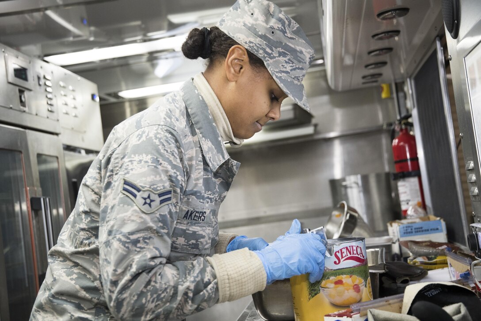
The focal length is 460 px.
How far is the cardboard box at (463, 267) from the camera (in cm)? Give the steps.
Edges: (446, 260), (478, 260)
Real size ≈ 8.9 cm
Apparent size = 478 − 446 = 32 px
Depth = focal length × real size ÷ apparent size = 460 × 8.9 ÷ 32 = 127.9 cm
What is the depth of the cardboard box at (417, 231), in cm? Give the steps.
Edges: (387, 229), (446, 228)
Real size ≈ 27.6 cm
Apparent size = √((446 − 387)² + (229 − 228)²) = 59 px
Depth = focal length × real size ÷ apparent size = 460 × 27.6 ÷ 59 = 215.2 cm
